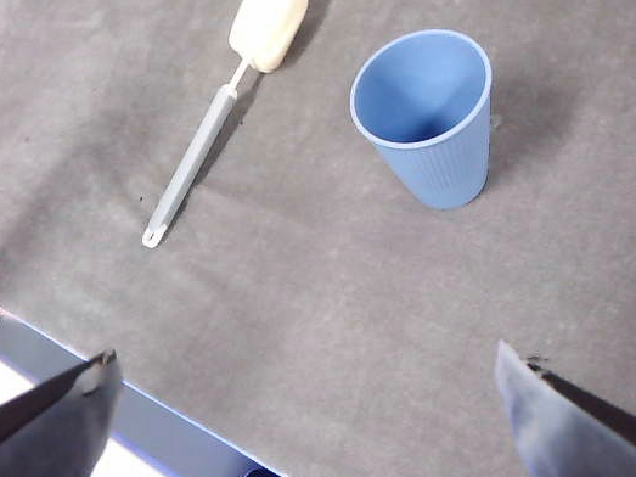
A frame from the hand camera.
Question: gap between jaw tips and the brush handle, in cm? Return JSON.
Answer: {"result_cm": 39.7}

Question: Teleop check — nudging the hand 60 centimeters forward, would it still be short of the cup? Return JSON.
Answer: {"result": false}

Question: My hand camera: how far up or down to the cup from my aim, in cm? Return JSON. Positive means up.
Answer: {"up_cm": 4.3}

